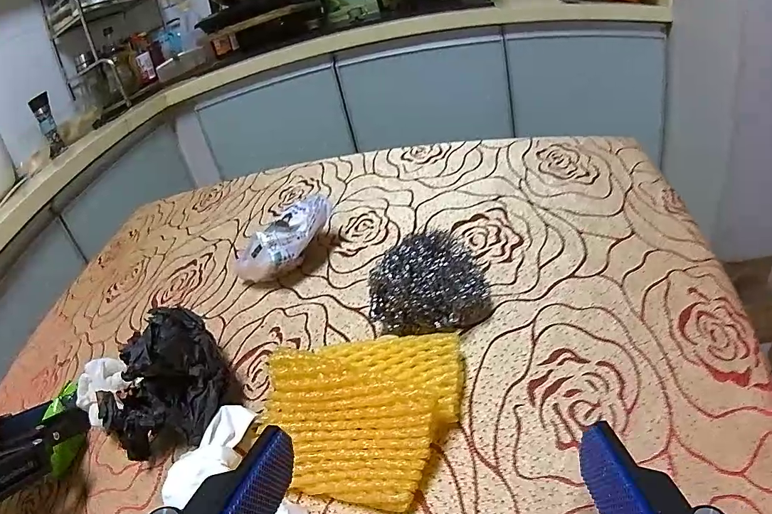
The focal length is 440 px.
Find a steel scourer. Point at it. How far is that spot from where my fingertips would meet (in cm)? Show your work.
Where the fingertips would meet: pixel (440, 439), depth ≈ 12.9 cm
Steel scourer: pixel (425, 286), depth ≈ 22.6 cm
Ahead = object depth - fingertip depth = 22.6 - 12.9 = 9.7 cm
Right of the fingertips ≈ -0.7 cm
Down from the fingertips ≈ -5.3 cm
Total distance = √(ahead² + right² + down²) = √(9.7² + (-0.7)² + (-5.3)²) = 11.1 cm
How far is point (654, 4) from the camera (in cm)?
71.2
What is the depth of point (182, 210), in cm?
46.3
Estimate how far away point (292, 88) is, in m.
0.84
